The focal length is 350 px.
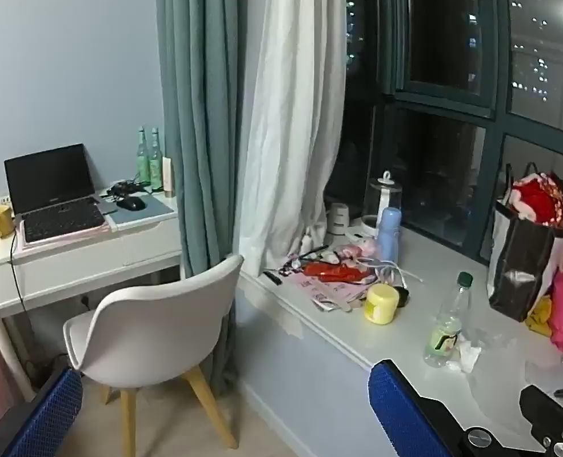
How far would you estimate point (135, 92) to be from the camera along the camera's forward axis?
1221mm

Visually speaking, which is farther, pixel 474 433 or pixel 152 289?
pixel 152 289

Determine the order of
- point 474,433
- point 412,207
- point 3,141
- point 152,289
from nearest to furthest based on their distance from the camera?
point 474,433
point 152,289
point 3,141
point 412,207

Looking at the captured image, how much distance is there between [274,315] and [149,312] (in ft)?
1.52

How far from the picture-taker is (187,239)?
3.373 feet

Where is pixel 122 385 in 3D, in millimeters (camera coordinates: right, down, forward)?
(-395, 395, 754)

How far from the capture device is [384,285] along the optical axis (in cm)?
85.9

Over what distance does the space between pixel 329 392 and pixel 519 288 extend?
64.5cm

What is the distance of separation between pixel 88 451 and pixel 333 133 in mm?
1333

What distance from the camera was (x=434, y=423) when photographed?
74mm

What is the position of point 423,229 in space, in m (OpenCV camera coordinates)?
(0.612, -0.009, 1.428)

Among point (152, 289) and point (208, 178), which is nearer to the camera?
point (152, 289)

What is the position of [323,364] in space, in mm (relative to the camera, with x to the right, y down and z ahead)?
(117, 349, 863)

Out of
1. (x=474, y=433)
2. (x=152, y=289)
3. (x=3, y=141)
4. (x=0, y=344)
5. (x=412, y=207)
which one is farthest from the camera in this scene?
(x=412, y=207)

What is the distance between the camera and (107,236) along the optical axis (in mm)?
898

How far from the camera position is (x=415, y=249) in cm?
126.8

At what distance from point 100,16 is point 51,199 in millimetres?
728

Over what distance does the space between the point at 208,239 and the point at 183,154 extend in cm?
26.2

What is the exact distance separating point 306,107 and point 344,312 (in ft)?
1.75

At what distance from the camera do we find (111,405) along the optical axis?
1.12 meters

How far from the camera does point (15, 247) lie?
74.4 cm

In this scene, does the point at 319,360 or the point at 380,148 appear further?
the point at 380,148

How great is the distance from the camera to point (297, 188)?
967 millimetres
